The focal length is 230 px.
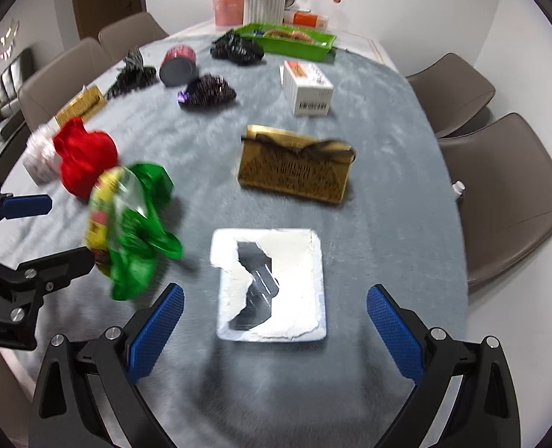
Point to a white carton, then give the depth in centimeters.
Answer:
(307, 87), 23.5 centimeters

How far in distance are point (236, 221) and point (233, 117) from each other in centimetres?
15.1

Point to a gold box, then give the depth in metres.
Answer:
(294, 168), 0.190 metres

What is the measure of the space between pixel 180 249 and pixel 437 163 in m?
0.340

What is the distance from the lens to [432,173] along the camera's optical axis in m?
0.247

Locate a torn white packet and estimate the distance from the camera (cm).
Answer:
[271, 281], 14.4 cm

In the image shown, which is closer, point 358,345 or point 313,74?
point 358,345

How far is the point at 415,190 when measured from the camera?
227 millimetres

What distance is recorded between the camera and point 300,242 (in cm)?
15.6

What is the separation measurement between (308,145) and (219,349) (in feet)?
0.569

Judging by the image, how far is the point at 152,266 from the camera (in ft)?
0.494

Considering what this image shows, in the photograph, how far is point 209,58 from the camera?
367mm

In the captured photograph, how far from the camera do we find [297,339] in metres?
0.125

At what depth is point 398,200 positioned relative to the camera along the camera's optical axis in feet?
0.711

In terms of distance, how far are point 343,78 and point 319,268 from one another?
0.378m

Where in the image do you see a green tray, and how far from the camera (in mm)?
[288,42], 356 mm

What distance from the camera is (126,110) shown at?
269 mm

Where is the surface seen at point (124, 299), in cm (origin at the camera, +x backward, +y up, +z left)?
(-12.8, -5.4, 10.7)

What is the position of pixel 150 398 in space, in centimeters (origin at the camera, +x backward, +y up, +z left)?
(-11.2, -13.1, 9.4)

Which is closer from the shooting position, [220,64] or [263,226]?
[263,226]

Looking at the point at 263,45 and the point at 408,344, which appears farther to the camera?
the point at 263,45
